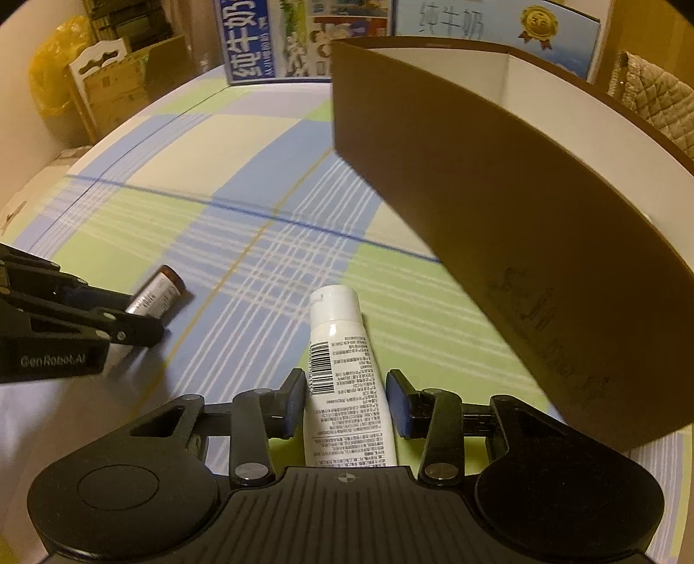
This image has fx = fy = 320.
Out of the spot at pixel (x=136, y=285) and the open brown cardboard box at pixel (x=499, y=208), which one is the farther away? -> the spot at pixel (x=136, y=285)
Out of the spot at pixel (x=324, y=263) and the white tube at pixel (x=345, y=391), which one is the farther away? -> the spot at pixel (x=324, y=263)
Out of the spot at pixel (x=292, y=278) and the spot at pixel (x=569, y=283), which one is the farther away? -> the spot at pixel (x=292, y=278)
